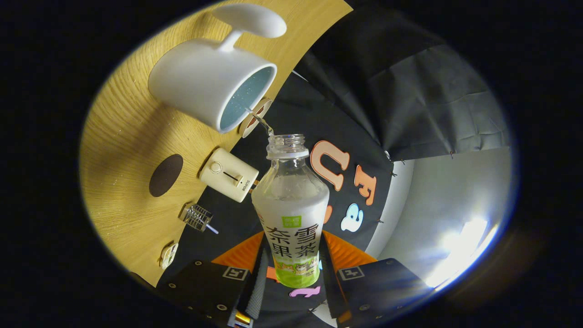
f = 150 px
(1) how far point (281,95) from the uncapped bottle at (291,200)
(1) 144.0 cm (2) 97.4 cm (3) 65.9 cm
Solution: 2
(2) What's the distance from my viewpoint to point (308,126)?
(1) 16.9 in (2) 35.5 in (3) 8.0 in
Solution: 2
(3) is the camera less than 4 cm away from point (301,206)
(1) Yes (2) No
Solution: 2
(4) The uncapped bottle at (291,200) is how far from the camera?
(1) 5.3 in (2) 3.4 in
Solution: 2
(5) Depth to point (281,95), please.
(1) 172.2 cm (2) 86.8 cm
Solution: 2
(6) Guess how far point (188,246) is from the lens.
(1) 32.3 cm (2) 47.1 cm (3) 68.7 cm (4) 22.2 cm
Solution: 2
